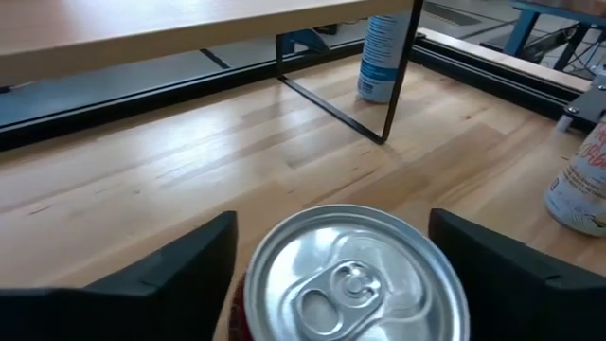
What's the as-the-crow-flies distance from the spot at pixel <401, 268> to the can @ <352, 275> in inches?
0.5 inches
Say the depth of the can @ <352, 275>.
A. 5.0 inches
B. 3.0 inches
B
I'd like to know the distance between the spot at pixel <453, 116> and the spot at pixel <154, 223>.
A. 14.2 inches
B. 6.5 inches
A
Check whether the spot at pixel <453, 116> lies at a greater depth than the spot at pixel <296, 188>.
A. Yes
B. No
A
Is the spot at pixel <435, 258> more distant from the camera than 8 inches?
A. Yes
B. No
B
